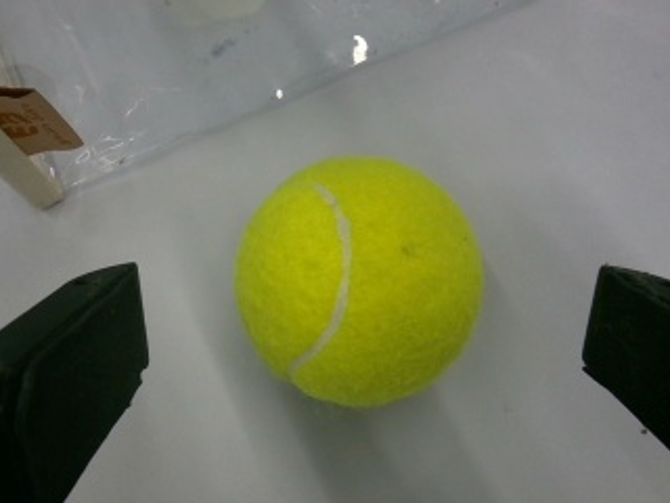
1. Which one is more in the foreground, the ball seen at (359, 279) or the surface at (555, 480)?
The ball seen at (359, 279).
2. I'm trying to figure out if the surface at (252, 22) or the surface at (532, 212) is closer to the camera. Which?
The surface at (532, 212).
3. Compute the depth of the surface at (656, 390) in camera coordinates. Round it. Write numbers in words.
Eight centimetres.
